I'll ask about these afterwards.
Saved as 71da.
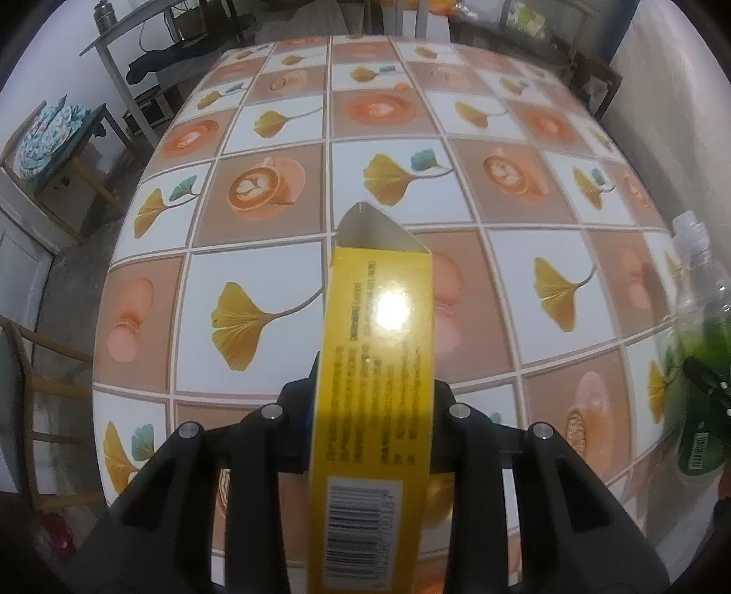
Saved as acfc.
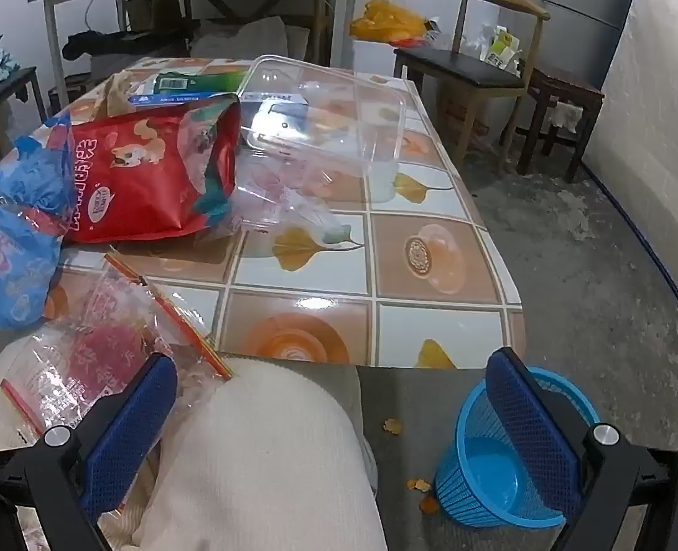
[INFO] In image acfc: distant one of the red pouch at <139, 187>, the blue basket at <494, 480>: blue basket
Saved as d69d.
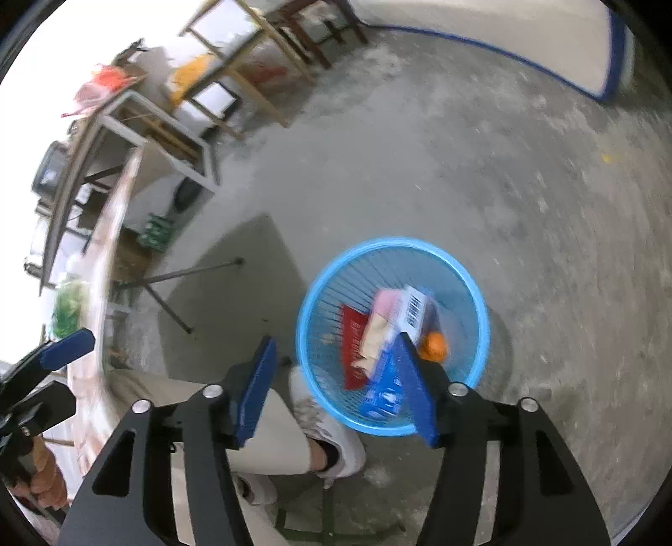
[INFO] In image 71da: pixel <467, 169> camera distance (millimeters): 192
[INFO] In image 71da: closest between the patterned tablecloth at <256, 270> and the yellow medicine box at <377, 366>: yellow medicine box
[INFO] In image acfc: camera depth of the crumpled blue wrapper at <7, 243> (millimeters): 230
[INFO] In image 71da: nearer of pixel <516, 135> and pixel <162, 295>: pixel <162, 295>
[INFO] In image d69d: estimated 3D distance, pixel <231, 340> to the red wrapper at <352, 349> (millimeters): 490
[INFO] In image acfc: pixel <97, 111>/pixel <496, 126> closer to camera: pixel <97, 111>
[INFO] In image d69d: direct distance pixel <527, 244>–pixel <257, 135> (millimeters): 1156
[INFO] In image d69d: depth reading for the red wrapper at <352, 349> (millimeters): 391
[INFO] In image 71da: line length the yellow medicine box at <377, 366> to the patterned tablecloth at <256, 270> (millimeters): 113
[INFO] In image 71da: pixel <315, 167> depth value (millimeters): 192
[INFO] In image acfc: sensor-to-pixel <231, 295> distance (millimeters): 248
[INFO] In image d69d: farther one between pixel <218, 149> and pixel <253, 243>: pixel <218, 149>
